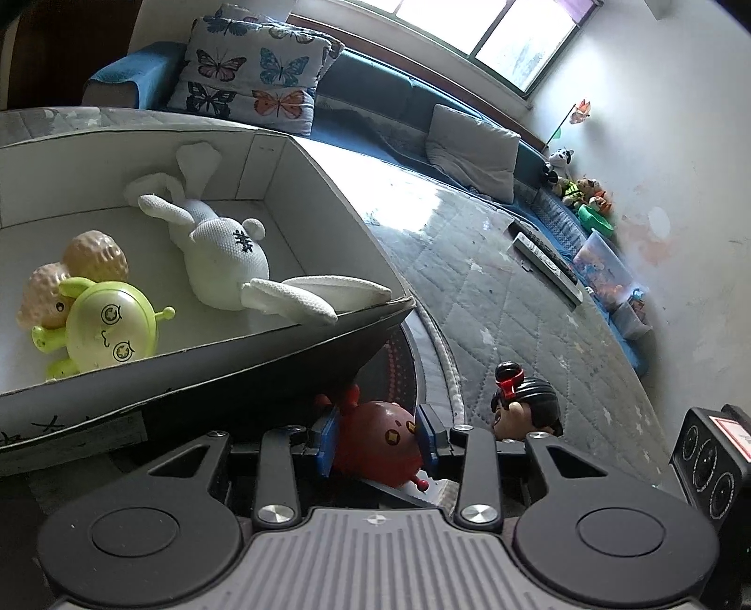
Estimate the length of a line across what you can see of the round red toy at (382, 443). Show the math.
Actual span: about 3.7 cm
Opposite edges: (380, 483), (386, 401)
Span in pixels = sqrt((386 - 380)^2 + (483 - 401)^2) = 82 px
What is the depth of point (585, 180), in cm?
187.4
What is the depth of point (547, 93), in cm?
214.2
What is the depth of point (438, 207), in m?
0.473
